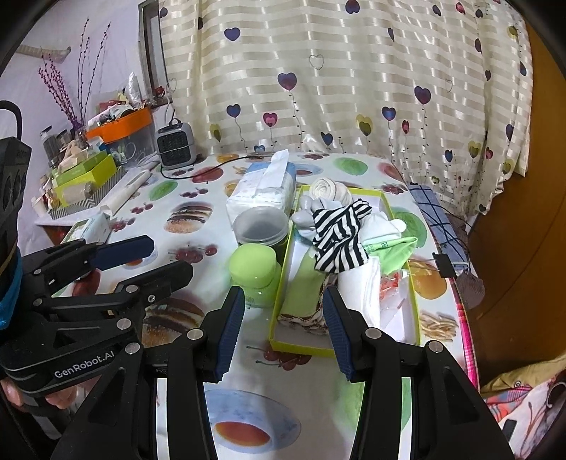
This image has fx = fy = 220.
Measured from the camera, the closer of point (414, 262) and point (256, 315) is point (256, 315).
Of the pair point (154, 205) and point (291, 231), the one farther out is point (154, 205).
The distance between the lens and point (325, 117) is 61.2 centimetres.
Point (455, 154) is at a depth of 57.4 centimetres.
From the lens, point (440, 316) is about 20.7 centimetres away.
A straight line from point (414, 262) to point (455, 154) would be 64.5 centimetres long.
